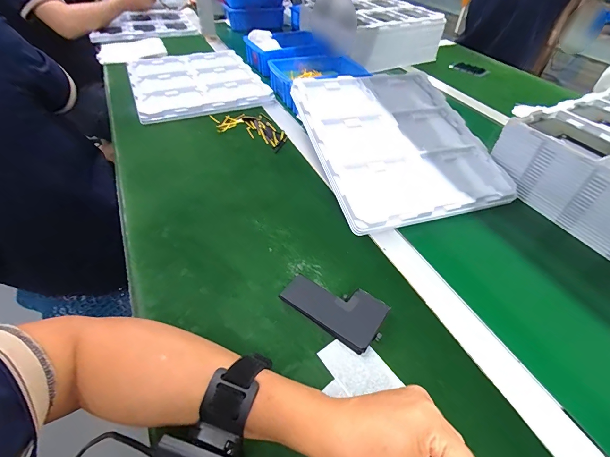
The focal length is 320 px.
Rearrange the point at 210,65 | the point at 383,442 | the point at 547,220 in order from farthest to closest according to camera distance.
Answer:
the point at 210,65
the point at 547,220
the point at 383,442

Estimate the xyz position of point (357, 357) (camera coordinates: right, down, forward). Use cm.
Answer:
(5.2, 12.9, 32.2)

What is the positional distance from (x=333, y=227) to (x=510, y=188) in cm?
28.8

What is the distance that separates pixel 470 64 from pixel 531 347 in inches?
33.29

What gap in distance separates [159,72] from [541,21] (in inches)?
45.17

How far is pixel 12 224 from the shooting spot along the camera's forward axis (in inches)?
19.77

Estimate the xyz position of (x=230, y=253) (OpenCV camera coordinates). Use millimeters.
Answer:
(-95, 32, 409)

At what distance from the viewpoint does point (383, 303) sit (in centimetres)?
35.9

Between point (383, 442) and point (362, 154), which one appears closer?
point (383, 442)

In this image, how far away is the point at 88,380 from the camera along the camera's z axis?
239 mm

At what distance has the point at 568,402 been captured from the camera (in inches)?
15.27

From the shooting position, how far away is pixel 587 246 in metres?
0.455

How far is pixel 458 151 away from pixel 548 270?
0.225 meters

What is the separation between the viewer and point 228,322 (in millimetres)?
341

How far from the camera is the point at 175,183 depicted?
0.516 meters

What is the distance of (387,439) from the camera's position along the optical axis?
206mm

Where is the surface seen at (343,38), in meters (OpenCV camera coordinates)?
(0.104, -0.523, 0.881)

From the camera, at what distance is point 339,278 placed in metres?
0.393

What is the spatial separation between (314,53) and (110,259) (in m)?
0.686

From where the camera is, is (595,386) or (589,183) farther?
(589,183)

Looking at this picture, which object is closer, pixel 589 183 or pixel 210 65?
pixel 589 183

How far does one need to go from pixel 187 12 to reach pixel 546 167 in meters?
1.269

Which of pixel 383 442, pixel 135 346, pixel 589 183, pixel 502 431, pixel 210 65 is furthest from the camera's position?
pixel 210 65
